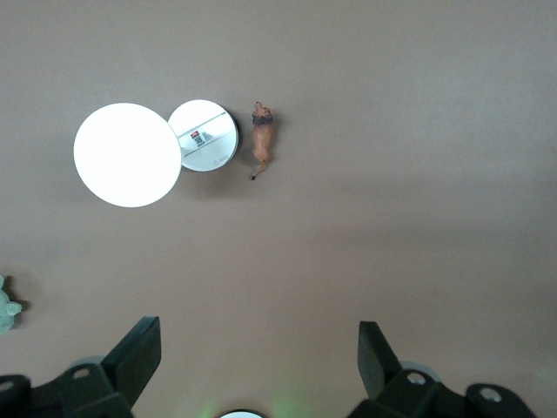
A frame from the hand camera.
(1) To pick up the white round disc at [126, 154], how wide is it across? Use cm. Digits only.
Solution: 11.8
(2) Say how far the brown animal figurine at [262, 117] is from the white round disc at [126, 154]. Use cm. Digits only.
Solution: 21.6
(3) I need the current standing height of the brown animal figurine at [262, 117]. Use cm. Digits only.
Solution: 7.6
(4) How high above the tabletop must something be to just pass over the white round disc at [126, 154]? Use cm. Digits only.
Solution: 22.5
